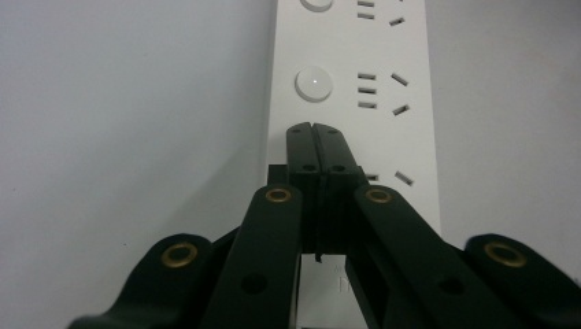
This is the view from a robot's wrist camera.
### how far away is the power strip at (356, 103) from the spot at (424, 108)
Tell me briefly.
It's about 3 centimetres.

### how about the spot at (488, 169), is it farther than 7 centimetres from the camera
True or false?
true

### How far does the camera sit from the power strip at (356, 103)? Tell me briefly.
Roughly 12 centimetres.

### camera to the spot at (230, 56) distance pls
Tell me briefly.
The depth is 15 centimetres.

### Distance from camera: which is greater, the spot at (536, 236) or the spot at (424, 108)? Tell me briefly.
The spot at (536, 236) sits farther back.

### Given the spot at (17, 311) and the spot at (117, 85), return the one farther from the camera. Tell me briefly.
The spot at (117, 85), it's more distant.

